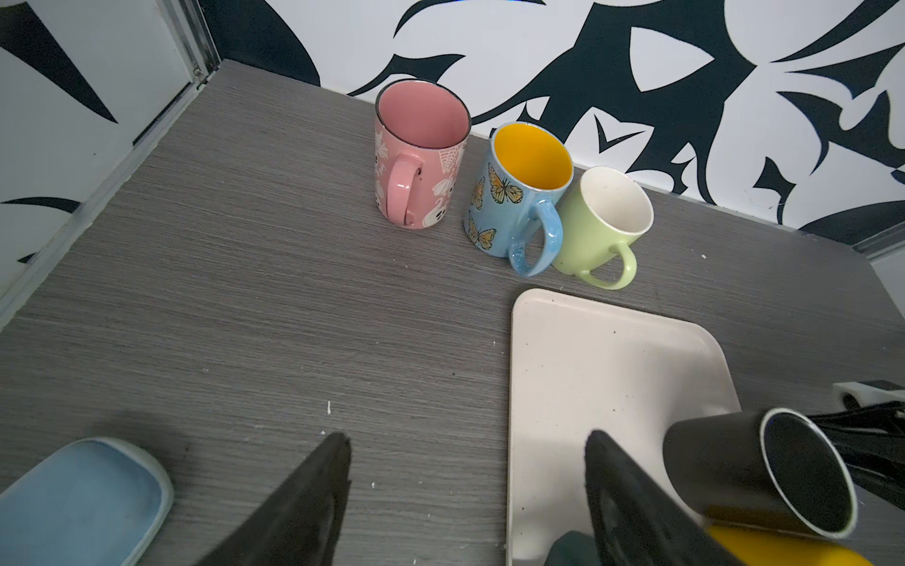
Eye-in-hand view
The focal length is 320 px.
If the gripper were directly over the green mug near column 614, row 205 but should be over the black mug near column 755, row 468, which way should it shift to correct the error, right or left?
A) right
B) left
A
If the green mug near column 614, row 205 and the pink ghost-print mug near column 422, row 124 swapped places, would the green mug near column 614, row 205 end up farther left in the picture?
A) yes
B) no
A
Consider two claims. First: the black mug near column 755, row 468 is farther from the lens than the green mug near column 614, row 205. Second: the green mug near column 614, row 205 is farther from the lens than the black mug near column 755, row 468. Which one is wrong, the first claim or the second claim?
A) the first claim
B) the second claim
A
Seen from behind a backlit sign showing this photo, does the black mug near column 755, row 468 appear to the left or right of the pink ghost-print mug near column 422, row 124?
A) left
B) right
A
A shout from the camera bounces off each object. Which of the green mug near column 614, row 205 or the black mug near column 755, row 468 sends its echo back slower?
A) the green mug
B) the black mug
A
